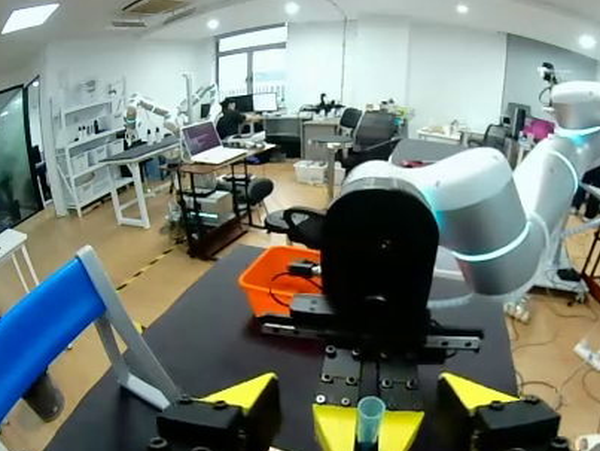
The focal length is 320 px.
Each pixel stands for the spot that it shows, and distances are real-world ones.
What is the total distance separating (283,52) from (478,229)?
5.865m

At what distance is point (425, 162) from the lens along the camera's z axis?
1.747m

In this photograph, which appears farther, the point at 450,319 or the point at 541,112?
the point at 541,112

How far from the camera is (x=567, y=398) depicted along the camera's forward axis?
93.5 centimetres

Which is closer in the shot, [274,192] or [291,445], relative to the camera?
[291,445]

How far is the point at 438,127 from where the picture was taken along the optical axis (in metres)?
3.607

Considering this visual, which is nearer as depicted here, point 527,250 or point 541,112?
point 527,250

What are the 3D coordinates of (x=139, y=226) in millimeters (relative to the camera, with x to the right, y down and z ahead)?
(-1709, -27, 3042)

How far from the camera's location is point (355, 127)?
8.058 feet

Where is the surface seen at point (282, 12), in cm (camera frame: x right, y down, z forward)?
(-43.7, -333.7, 414.6)

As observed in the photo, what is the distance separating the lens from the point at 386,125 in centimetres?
307.0

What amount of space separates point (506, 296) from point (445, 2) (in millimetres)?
4252

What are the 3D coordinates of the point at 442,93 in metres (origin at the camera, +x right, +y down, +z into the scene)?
(2.129, -2.156, 4.303)

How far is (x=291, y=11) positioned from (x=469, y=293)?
4930mm

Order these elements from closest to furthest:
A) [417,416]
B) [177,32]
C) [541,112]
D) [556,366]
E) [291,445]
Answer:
1. [417,416]
2. [291,445]
3. [556,366]
4. [541,112]
5. [177,32]

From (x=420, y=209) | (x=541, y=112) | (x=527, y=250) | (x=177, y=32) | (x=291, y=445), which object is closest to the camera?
(x=420, y=209)

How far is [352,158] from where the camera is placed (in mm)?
2927

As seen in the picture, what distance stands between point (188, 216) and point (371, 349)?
2.649 metres

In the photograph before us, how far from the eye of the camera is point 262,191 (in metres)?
2.080

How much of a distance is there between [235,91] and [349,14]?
262.7cm

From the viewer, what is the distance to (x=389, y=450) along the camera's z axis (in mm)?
103

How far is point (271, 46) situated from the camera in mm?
5221

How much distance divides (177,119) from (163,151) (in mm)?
485
